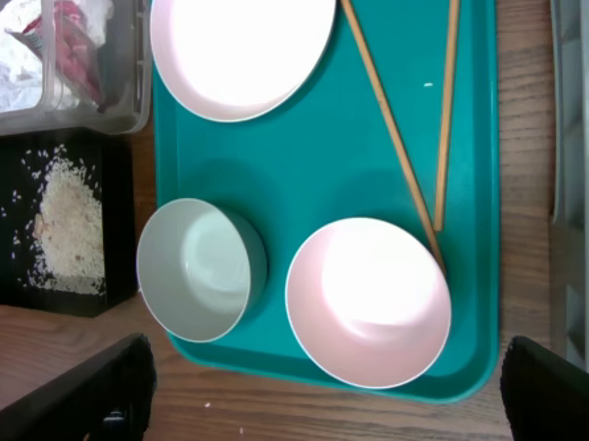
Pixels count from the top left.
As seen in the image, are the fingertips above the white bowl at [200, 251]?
No
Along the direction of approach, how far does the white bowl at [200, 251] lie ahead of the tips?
27.5 cm
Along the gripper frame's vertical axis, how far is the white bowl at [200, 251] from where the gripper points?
Down 14.0 cm
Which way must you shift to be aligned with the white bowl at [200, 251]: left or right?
Left
